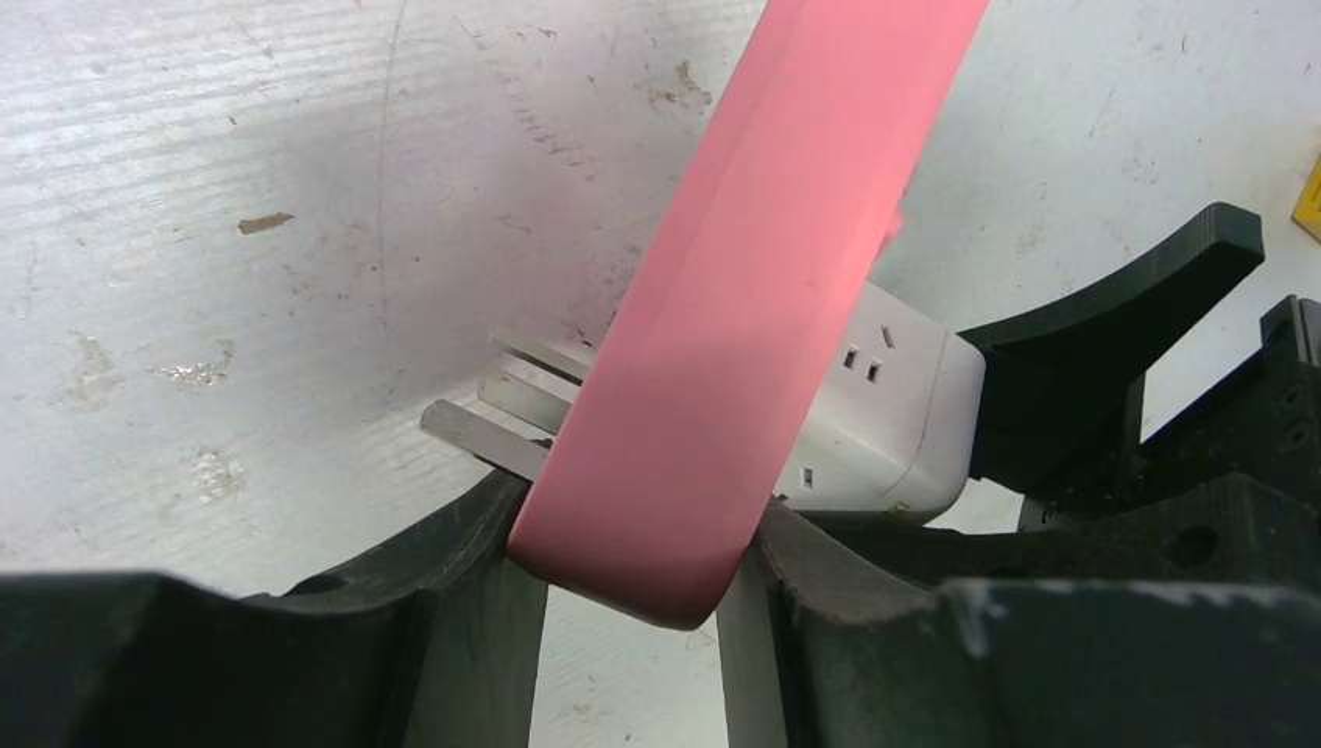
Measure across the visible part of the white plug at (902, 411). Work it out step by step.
True span ≈ 5.4 cm
Opposite edges: (859, 510), (940, 326)
Span in pixels = √((940 - 859)² + (510 - 326)²) = 201 px
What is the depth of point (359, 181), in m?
0.177
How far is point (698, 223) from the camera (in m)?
0.090
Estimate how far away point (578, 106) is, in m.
0.196
